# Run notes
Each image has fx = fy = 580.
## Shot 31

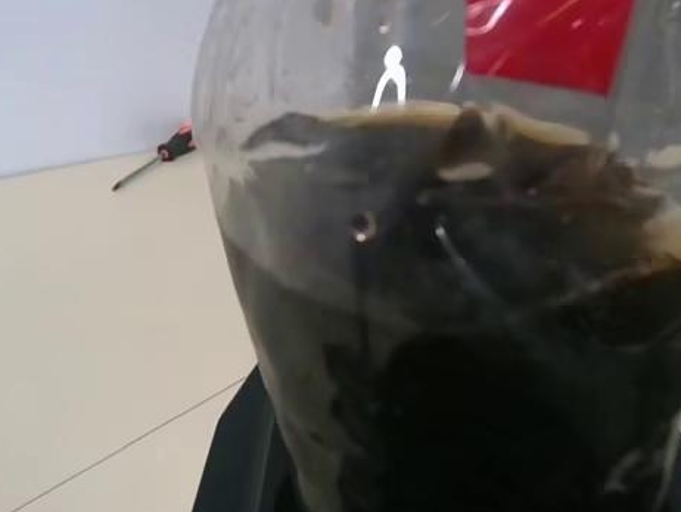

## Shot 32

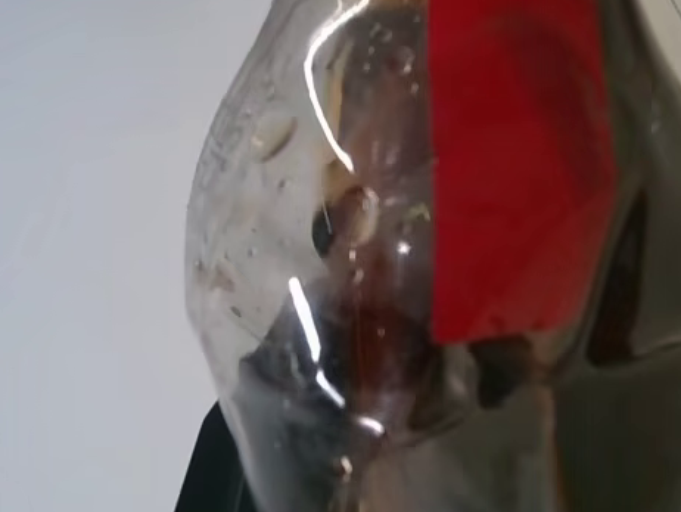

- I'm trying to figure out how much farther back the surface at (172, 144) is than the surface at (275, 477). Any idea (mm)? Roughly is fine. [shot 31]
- 614 mm.
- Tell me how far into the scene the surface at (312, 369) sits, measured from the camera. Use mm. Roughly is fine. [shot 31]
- 72 mm.
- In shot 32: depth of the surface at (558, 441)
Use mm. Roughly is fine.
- 63 mm.
